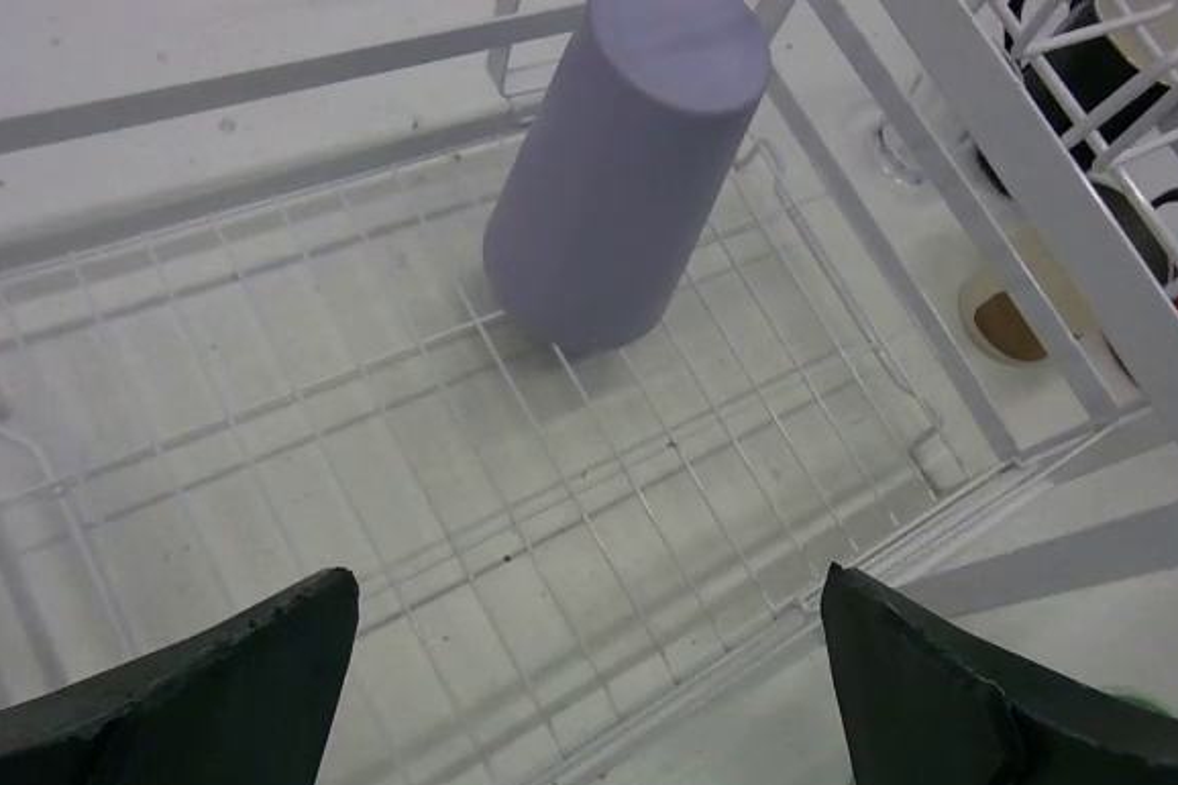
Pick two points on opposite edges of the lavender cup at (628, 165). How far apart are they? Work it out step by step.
Physical size ≈ 6.8 cm
Edge pixels: (533, 123), (714, 203)
Apparent size = √((714 − 533)² + (203 − 123)²) = 198 px
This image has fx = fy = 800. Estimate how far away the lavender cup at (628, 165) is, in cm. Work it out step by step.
Depth = focal length × physical size / apparent size = 800 × 6.8 / 198 = 27.5 cm
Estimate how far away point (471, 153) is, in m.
0.418
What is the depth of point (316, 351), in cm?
35.7
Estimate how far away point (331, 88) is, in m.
0.403
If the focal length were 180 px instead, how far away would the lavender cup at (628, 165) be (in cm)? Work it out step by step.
Depth = focal length × physical size / apparent size = 180 × 6.8 / 198 = 6.2 cm
